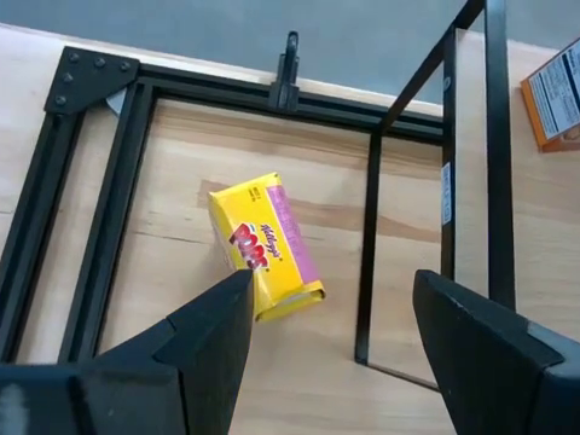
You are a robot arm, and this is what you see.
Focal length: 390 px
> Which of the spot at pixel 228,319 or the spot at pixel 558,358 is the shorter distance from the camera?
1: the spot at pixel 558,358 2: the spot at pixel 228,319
1
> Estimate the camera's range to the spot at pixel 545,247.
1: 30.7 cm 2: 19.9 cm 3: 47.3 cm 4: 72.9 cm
2
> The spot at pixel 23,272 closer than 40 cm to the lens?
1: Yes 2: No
1
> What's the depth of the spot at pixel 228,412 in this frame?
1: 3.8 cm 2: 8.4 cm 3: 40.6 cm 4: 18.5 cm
2
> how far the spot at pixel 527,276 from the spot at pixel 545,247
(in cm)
2.0 cm.
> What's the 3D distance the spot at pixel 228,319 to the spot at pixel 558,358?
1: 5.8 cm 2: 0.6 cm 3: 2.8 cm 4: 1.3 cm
1
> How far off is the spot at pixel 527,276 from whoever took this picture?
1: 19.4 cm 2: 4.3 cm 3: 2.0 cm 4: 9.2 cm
1
